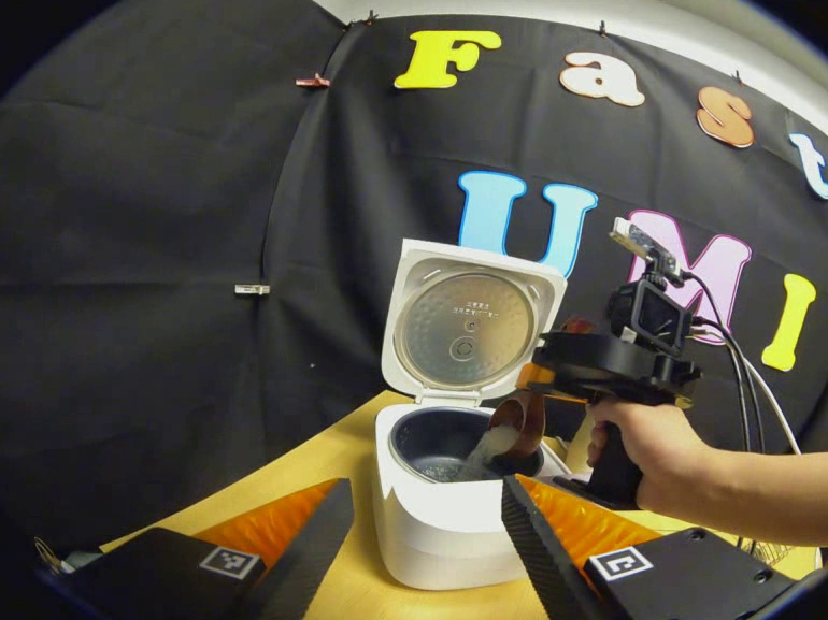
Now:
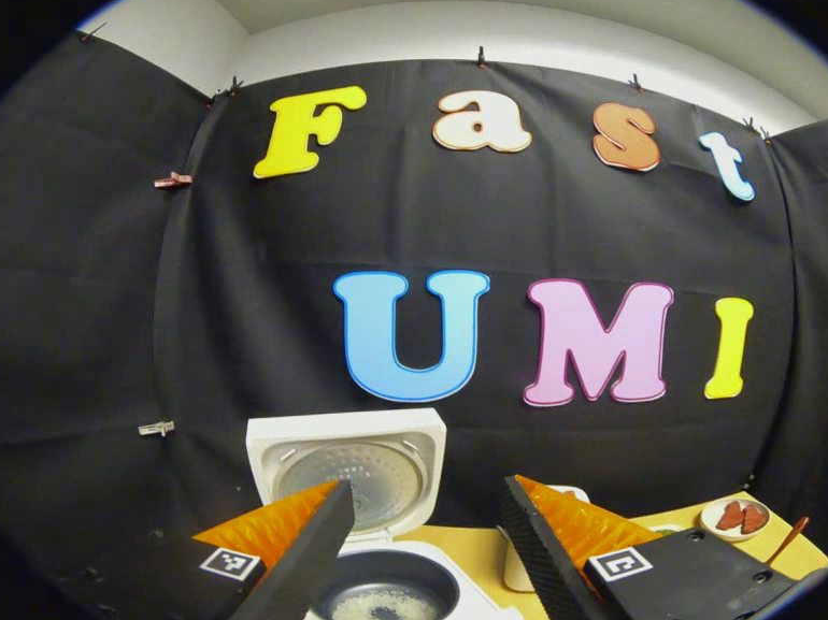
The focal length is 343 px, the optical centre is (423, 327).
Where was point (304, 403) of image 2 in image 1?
hidden
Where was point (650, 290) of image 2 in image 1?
[731, 244]
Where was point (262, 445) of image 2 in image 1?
[415, 257]
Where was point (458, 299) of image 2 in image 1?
[568, 209]
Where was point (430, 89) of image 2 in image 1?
[558, 45]
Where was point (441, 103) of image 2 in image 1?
[567, 57]
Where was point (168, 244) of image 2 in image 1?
[300, 131]
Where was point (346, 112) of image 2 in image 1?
[483, 49]
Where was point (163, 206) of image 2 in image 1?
[301, 101]
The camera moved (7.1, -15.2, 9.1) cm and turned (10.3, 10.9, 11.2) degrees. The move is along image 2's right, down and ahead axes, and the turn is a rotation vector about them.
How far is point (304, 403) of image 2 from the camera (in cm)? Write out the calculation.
Same point in image 1: hidden, so can't triangulate
Depth by eye: about 74.2 cm
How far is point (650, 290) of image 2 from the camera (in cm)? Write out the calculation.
Same point in image 1: (731, 244)
Lens distortion: too large to triangulate
Depth by eye: about 65.4 cm
